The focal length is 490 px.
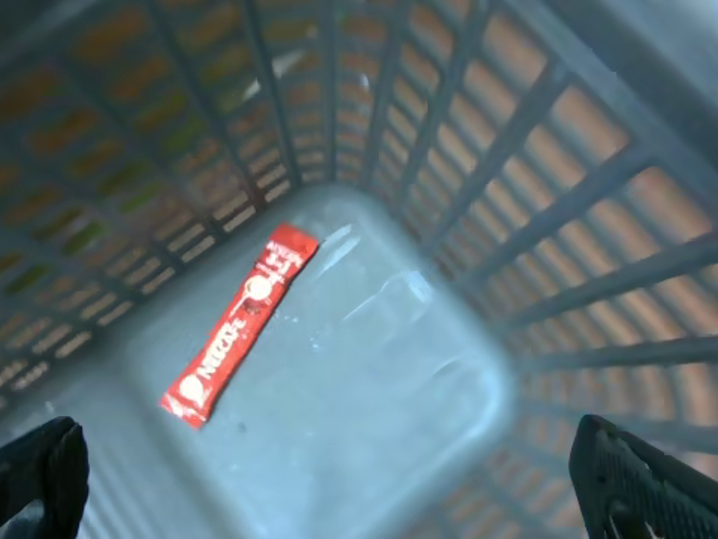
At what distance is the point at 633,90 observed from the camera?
134 mm

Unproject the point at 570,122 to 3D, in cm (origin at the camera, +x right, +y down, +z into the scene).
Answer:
(6.8, -4.7, 16.0)

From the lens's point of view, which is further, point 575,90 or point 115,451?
point 115,451

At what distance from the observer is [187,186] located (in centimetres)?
27.5

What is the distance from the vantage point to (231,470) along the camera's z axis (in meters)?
0.332

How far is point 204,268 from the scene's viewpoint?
35.4 centimetres

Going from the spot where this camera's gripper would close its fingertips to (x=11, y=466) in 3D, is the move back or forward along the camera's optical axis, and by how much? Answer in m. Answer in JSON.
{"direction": "back", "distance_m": 0.025}

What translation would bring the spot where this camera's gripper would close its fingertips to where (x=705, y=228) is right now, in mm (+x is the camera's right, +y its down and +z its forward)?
(106, -46, 49)

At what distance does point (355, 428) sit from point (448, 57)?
0.811 feet

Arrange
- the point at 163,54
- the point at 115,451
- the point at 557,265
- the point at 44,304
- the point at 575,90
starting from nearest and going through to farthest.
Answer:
1. the point at 575,90
2. the point at 163,54
3. the point at 557,265
4. the point at 44,304
5. the point at 115,451

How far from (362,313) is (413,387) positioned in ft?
0.206

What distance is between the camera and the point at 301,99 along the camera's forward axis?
27.3cm

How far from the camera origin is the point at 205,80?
0.220m

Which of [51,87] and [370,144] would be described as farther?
[370,144]

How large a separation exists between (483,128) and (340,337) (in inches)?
7.77

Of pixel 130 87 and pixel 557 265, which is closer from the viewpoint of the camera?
pixel 130 87

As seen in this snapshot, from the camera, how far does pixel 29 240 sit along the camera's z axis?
0.221m

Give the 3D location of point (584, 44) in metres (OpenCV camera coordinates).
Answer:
(0.062, -0.062, 0.137)

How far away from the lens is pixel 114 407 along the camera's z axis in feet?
1.111

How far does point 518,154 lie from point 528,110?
0.023m

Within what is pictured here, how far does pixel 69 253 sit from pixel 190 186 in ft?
0.244

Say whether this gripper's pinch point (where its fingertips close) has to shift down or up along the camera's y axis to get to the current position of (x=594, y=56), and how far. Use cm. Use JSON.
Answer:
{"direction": "up", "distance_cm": 9.3}

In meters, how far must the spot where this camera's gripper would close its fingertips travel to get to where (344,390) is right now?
0.255

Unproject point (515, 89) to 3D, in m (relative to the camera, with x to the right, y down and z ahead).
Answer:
(0.053, -0.062, 0.170)

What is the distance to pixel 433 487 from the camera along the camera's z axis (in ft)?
1.065

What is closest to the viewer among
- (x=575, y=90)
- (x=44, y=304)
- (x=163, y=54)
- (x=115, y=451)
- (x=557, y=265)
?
(x=575, y=90)
